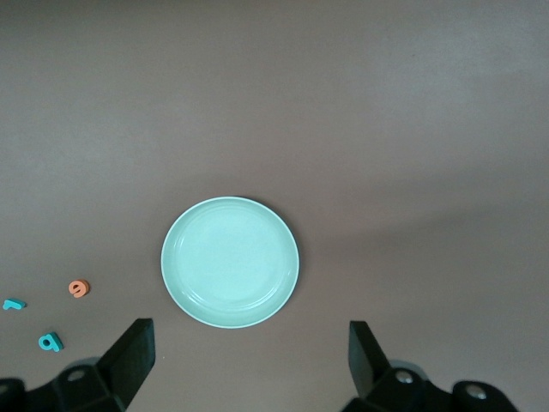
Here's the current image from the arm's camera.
Along the viewing direction, how far away is the blue plate seen at x=229, y=259?
=> 496 millimetres
how wide the blue plate seen at x=229, y=259 is?
=> 196 millimetres
